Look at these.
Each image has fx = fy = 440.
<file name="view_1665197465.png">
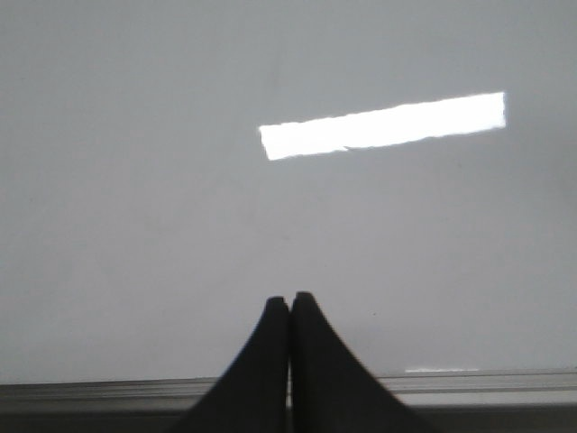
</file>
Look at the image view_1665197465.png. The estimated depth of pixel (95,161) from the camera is 33.9 cm.
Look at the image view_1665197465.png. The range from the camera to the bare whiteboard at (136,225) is 31.8 cm.
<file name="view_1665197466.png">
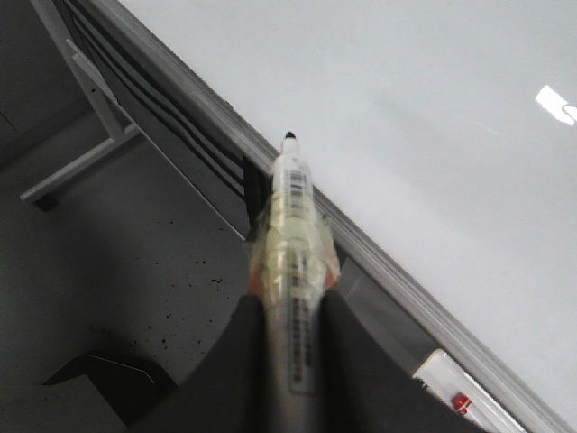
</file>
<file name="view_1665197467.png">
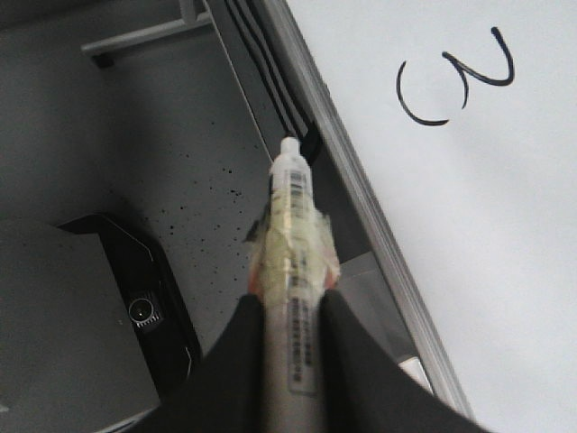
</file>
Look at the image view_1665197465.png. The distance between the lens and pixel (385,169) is 30.2 cm.
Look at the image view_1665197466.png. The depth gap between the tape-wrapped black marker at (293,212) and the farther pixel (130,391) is 81.1 cm.
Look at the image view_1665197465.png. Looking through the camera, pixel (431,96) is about 31.2 cm away.
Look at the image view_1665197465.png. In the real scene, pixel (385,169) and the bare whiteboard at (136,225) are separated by 18.0 cm, point to point.
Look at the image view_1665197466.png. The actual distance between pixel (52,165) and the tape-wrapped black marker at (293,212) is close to 138.2 cm.
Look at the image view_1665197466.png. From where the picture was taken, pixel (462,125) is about 24.0 cm away.
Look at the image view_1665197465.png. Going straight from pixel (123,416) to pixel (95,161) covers 18.1 cm.
